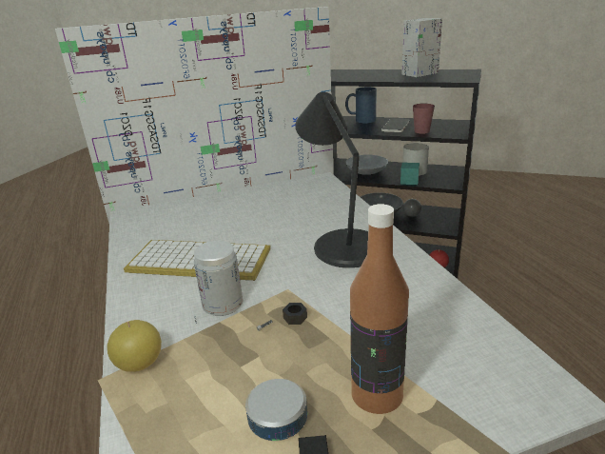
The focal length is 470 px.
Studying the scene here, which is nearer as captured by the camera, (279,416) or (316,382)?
(279,416)

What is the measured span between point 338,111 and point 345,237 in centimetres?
29.9

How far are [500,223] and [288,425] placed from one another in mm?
2084

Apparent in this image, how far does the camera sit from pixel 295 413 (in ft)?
2.058

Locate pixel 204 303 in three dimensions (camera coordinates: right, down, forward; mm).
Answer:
(-183, 142, 874)

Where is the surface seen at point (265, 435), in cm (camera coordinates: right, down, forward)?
(-4.9, 27.8, 62.5)

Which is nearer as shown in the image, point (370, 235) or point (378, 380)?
point (370, 235)

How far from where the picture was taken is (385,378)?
630mm

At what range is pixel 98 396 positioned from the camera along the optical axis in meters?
1.520

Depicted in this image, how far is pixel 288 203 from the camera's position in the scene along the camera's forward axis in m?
1.318

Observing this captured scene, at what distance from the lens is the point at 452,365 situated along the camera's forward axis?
735 mm

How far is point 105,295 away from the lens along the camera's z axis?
6.665 ft

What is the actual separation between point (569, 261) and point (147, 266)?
1830 millimetres

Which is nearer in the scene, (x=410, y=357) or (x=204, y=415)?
(x=204, y=415)

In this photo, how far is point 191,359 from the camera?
78.1 centimetres

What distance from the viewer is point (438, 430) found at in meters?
0.631

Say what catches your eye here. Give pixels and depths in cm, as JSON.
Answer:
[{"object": "jar", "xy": [218, 278], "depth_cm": 83.6}, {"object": "keyboard", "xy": [182, 259], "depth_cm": 104.4}, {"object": "can", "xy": [276, 409], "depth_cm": 63.5}, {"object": "bottle", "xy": [379, 320], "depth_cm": 58.5}]

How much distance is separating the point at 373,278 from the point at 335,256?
1.436 feet
